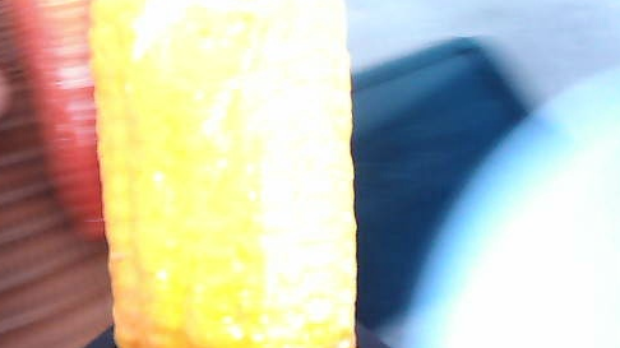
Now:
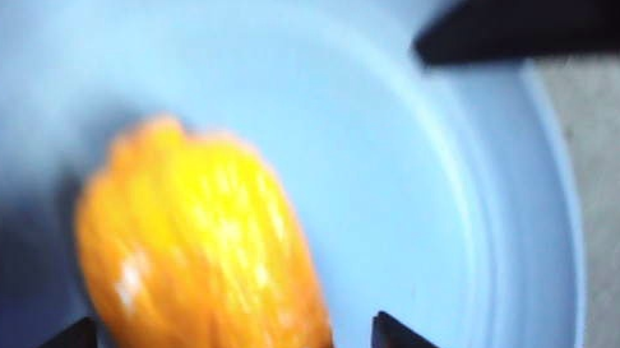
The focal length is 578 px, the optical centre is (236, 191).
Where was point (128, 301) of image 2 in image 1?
moved
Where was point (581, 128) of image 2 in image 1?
out of view
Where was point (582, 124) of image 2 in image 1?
out of view
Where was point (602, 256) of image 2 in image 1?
out of view
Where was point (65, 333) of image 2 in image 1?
on the gripper
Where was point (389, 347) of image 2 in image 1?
on the gripper
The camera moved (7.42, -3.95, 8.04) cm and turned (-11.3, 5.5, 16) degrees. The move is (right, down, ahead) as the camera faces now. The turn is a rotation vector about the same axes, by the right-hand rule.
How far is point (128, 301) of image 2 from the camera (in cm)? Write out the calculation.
Match in image 1: it moved, so can't triangulate
Depth: about 11.5 cm
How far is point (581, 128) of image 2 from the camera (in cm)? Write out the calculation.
Match in image 1: out of view, so can't triangulate
Depth: about 32.6 cm
